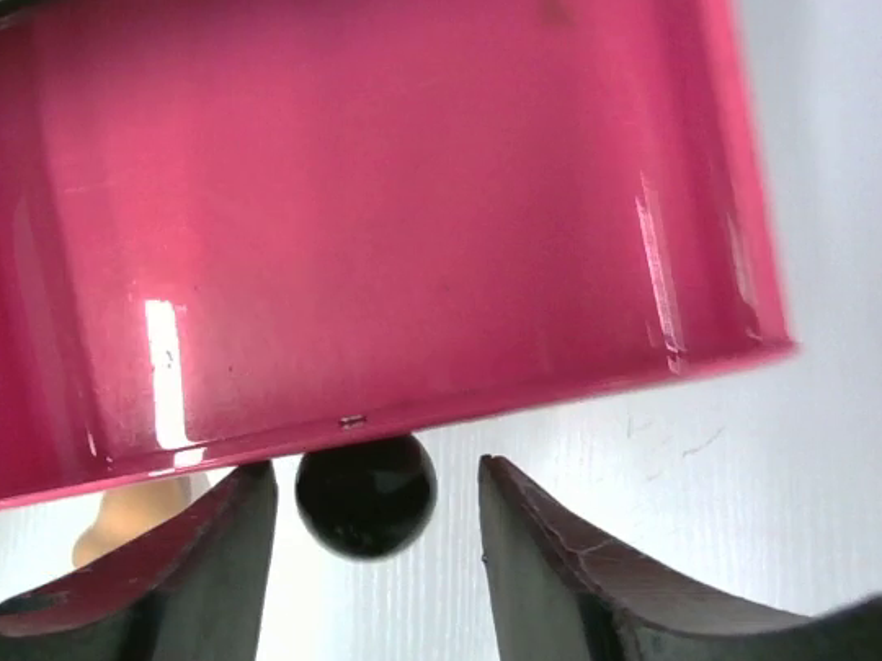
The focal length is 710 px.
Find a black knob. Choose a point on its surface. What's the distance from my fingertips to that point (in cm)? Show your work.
Where the fingertips would meet: pixel (372, 470), depth ~ 15.0 cm
Black knob: pixel (366, 500), depth ~ 13.3 cm
Forward = object depth - fingertip depth = 13.3 - 15.0 = -1.7 cm
Right of the fingertips ~ -0.1 cm
Down from the fingertips ~ 0.4 cm
Total distance = sqrt(forward**2 + right**2 + down**2) = sqrt((-1.7)**2 + (-0.1)**2 + 0.4**2) = 1.7 cm
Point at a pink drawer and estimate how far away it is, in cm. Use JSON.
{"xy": [345, 226], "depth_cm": 16.4}
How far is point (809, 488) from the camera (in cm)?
26.9
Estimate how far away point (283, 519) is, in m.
0.301
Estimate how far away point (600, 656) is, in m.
0.065
